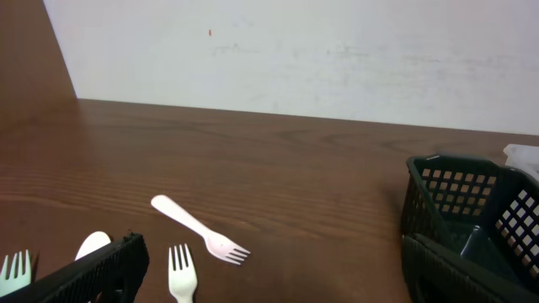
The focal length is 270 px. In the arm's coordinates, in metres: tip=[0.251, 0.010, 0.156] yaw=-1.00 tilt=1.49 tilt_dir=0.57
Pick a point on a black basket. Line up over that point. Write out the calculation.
Black basket: at (460, 209)
Going straight down, the gripper lands: below the picture
Gap right in the picture ≈ 0.239 m
Gap up in the picture ≈ 0.185 m
Picture right, in the arm's axes = (cos(yaw), sin(yaw)) = (cos(-1.00), sin(-1.00)) = (0.540, -0.841)
Picture up, in the arm's axes = (-sin(yaw), cos(yaw)) = (0.841, 0.540)
Move = gap right × picture right + gap up × picture up = 0.239 × (0.540, -0.841) + 0.185 × (0.841, 0.540) = (0.285, -0.101) m
New position = tip + move = (0.251, 0.010) + (0.285, -0.101) = (0.536, -0.091) m
Length of the move = √(0.285² + (-0.101)²) = 0.302 m
Already lined up (within 0.02 m)? 0.302 ≥ 0.02, so no
